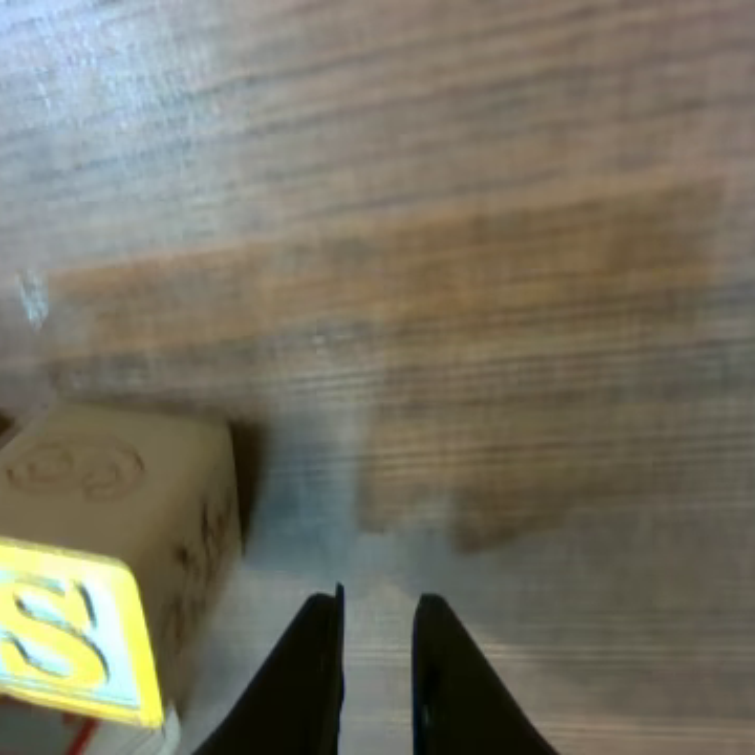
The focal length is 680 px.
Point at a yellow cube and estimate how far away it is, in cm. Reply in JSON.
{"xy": [74, 554], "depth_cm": 7.5}
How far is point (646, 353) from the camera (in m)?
0.083
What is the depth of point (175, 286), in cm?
9.0
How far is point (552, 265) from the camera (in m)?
0.080
